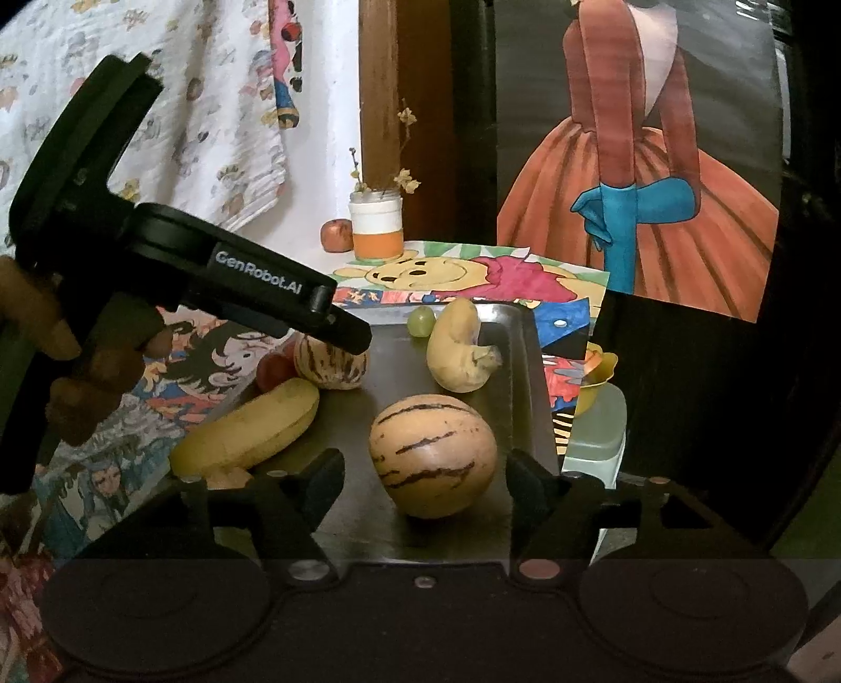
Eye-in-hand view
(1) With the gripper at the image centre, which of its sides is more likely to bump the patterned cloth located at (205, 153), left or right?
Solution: left
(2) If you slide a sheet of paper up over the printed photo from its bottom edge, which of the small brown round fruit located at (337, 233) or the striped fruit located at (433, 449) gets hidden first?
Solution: the striped fruit
